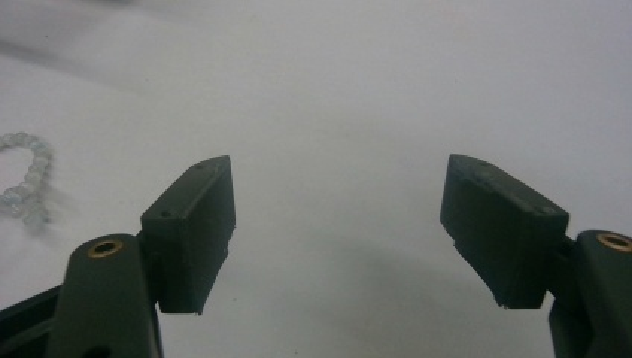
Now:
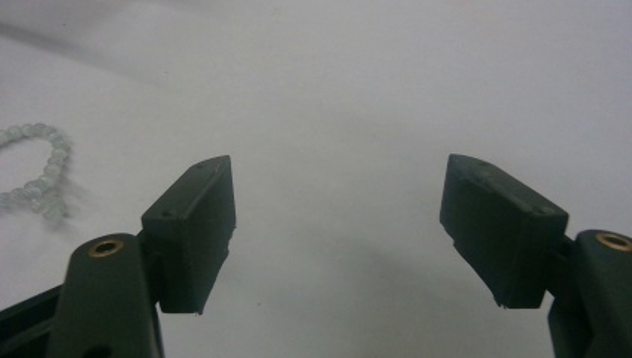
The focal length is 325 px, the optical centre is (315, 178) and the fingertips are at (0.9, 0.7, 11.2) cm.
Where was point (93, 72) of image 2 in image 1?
[74, 81]
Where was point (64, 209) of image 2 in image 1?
[45, 215]
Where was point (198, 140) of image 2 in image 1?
[179, 145]
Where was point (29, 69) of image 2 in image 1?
[11, 80]
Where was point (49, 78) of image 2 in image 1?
[31, 88]
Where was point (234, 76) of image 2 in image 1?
[215, 82]
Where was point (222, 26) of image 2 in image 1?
[203, 33]
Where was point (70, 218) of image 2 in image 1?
[51, 223]
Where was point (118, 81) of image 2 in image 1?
[99, 89]
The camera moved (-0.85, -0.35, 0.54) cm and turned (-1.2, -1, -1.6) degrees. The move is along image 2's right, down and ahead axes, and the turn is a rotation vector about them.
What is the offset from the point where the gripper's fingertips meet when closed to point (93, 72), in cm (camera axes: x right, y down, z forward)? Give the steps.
Same point in image 1: (74, 81)
Lens distortion: small
Corrected for the turn = (74, 81) rotated by (1.2, 1, 1.6) degrees = (84, 68)
Shift in x = 84 − 93 = -9 px, too small to triangulate
Estimated depth ≈ 18.7 cm
Right of the camera ≈ -12.9 cm
Down from the camera ≈ -6.2 cm
Offset = (right, down, depth) − fingertips = (-12.9, -6.2, 18.7) − (0.9, 0.7, 11.2) = (-13.8, -6.9, 7.5) cm
Is that point where the fingertips would close? no
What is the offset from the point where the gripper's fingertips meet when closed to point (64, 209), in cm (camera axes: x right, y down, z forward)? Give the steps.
Same point in image 1: (45, 215)
Lens distortion: small
Corrected for the turn = (45, 215) rotated by (1.2, 1, 1.6) degrees = (54, 200)
Shift in x = 54 − 64 = -10 px
Pixels from centre = 54 − 315 = -261 px
Depth = (focal length × move right − pixels from centre × move ahead) ÷ shift = (325 × (-0.85) − (-261) × 0.54) ÷ (-10) = (-276.25 − (-140.94)) ÷ (-10) = -135.31 ÷ (-10) = 13.5 cm
Right of the camera = (x − centre x) × depth ÷ focal length = (64 − 315) × 13.5 ÷ 325 = -10.4 cm
Down from the camera = (y − centre y) × depth ÷ focal length = (209 − 178) × 13.5 ÷ 325 = 1.3 cm
Offset = (right, down, depth) − fingertips = (-10.4, 1.3, 13.5) − (0.9, 0.7, 11.2) = (-11.3, 0.6, 2.3) cm
Is that point where the fingertips would close? no
